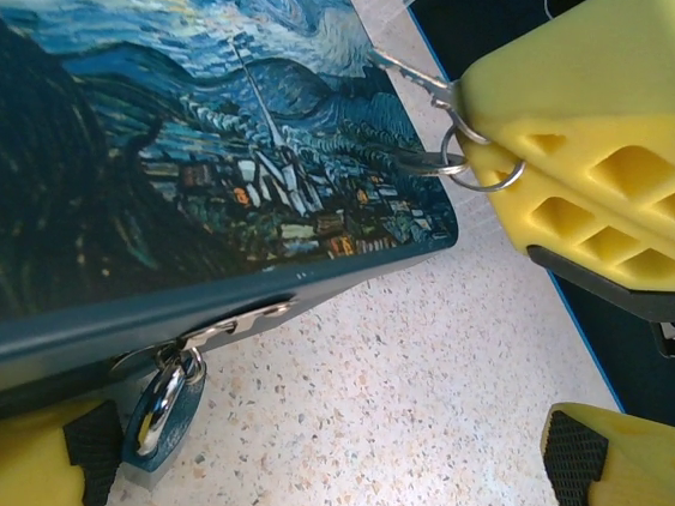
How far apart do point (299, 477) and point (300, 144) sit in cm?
11.1

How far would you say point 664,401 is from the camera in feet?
1.773

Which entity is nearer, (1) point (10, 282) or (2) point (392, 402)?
(1) point (10, 282)

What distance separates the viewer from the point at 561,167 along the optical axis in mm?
83

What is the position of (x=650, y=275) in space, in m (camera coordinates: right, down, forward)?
(0.065, 0.005, 0.099)

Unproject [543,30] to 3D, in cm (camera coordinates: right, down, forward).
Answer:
(3.7, -4.0, 8.5)

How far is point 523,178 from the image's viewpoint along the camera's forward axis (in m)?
0.089

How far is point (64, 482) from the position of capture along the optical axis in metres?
0.075

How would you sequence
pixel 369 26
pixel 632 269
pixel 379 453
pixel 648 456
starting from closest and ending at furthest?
pixel 648 456
pixel 632 269
pixel 379 453
pixel 369 26

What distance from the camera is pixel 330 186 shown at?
86 millimetres

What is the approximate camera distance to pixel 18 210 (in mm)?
42

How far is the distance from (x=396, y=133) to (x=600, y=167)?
51mm

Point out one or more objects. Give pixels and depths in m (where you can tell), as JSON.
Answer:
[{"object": "hasp", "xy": [237, 324]}, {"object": "key", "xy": [415, 162]}, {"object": "desk", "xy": [393, 387], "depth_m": 0.209}, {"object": "ring", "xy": [483, 172]}]

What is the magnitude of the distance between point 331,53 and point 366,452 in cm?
14.0

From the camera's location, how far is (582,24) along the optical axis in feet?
0.267

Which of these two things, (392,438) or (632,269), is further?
(392,438)

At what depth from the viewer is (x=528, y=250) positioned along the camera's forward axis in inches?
4.16

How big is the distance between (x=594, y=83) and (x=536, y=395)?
31.0cm
